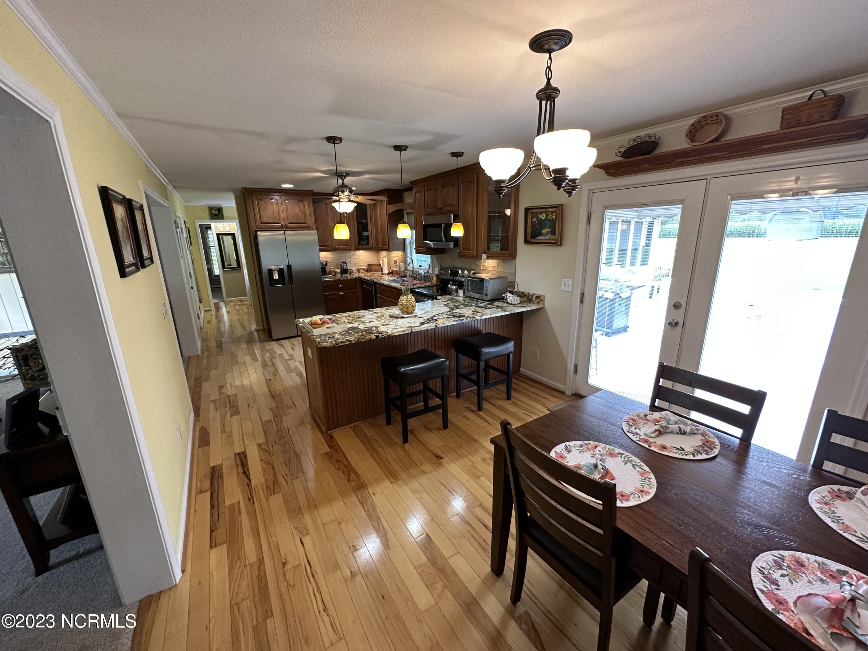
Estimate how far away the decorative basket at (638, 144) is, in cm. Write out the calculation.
Opposite edges: (615, 153), (659, 142)
True size ≈ 35.3 cm
Size in the image = √((659 - 615)² + (153 - 142)²) = 45 px
Focal length ≈ 350 px
Depth = focal length × true size / size in the image = 350 × 35.3 / 45 = 274.6 cm
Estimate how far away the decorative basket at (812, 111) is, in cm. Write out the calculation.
Opposite edges: (781, 114), (844, 100)
True size ≈ 36.2 cm
Size in the image = √((844 - 781)² + (114 - 100)²) = 65 px
Depth = focal length × true size / size in the image = 350 × 36.2 / 65 = 194.9 cm
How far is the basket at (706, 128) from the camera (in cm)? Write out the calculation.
Opposite edges: (684, 136), (727, 121)
True size ≈ 30.3 cm
Size in the image = √((727 - 684)² + (136 - 121)²) = 46 px
Depth = focal length × true size / size in the image = 350 × 30.3 / 46 = 230.5 cm
